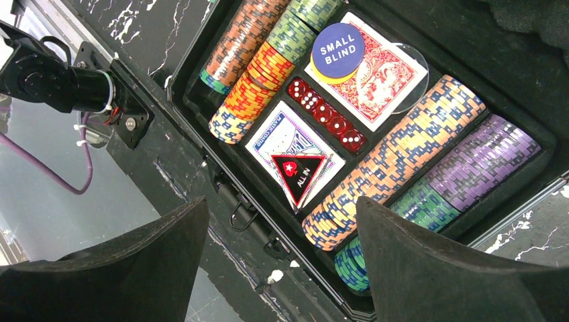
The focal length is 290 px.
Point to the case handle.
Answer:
[251, 215]

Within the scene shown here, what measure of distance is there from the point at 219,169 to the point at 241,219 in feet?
0.227

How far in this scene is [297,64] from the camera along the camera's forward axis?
28.4 cm

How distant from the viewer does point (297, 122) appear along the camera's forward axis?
288mm

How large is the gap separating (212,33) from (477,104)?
256 mm

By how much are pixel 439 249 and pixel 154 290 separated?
0.083 meters

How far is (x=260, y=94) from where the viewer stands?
0.290m

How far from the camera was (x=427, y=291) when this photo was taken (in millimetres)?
74

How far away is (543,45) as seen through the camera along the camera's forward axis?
0.176 metres

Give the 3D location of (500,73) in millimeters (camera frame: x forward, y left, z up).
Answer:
(190, -142, 60)

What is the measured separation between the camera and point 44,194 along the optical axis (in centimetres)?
57.3

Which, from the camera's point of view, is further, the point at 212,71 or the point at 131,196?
the point at 131,196

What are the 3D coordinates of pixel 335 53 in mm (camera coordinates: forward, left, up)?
(258, -45, 98)

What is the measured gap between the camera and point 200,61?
1.053 ft

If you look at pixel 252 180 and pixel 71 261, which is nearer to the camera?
pixel 71 261

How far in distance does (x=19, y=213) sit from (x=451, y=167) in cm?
82.3

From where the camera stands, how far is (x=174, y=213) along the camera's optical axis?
0.115 m

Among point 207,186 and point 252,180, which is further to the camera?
point 207,186
